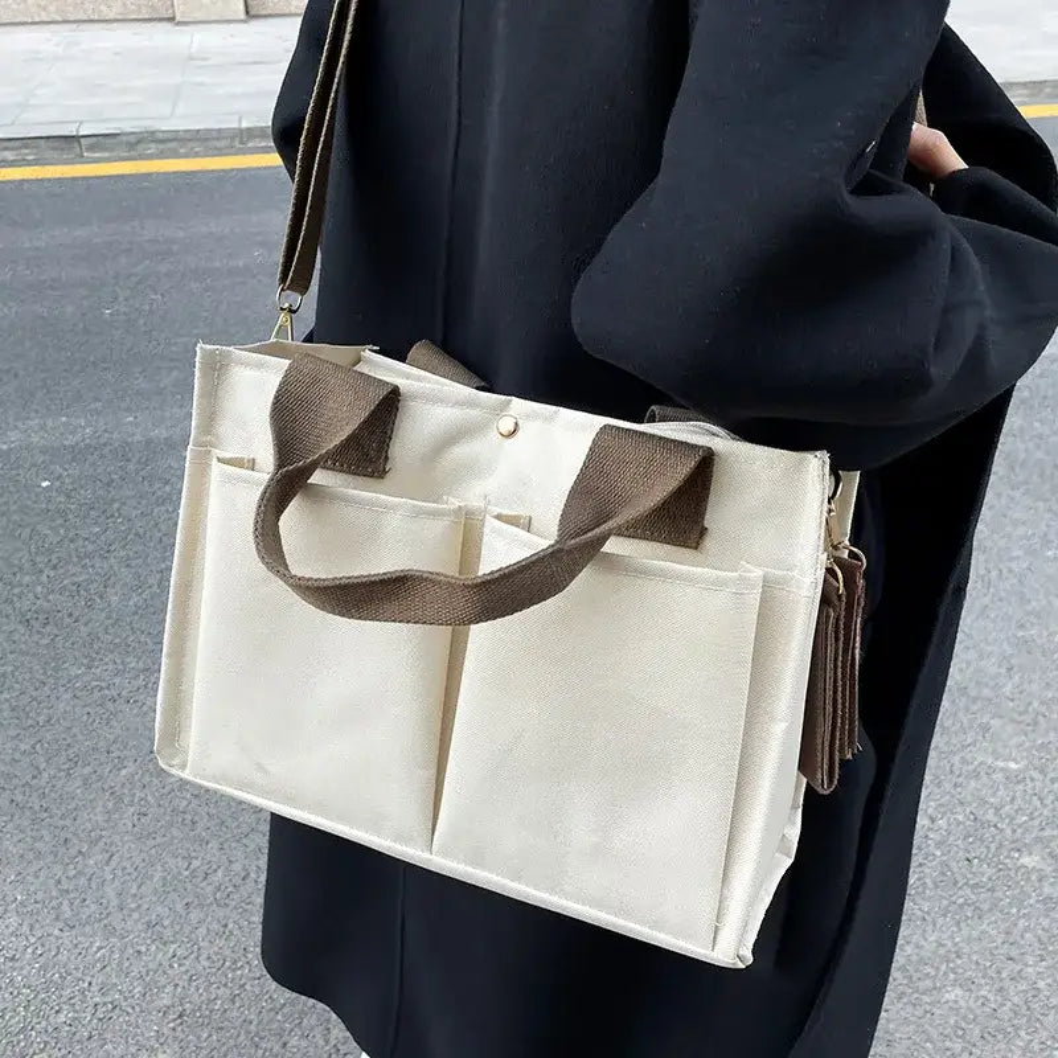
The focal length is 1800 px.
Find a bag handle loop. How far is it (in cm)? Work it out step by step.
Position in the image: (413, 595)
Edges: (266, 484), (702, 528)
Size in pixels = √((702 − 266)² + (528 − 484)²) = 438 px
Actual size ≈ 23.5 cm
Depth = focal length × actual size ÷ size in pixels = 1800 × 23.5 ÷ 438 = 96.6 cm
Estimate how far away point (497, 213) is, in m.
1.021
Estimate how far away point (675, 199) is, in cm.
86.5
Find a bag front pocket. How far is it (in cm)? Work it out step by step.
Position in the image: (605, 741)
Edges: (581, 915), (628, 558)
Size in pixels = √((628 − 581)² + (915 − 558)²) = 360 px
Actual size ≈ 19.9 cm
Depth = focal length × actual size ÷ size in pixels = 1800 × 19.9 ÷ 360 = 99.5 cm
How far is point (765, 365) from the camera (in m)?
0.867
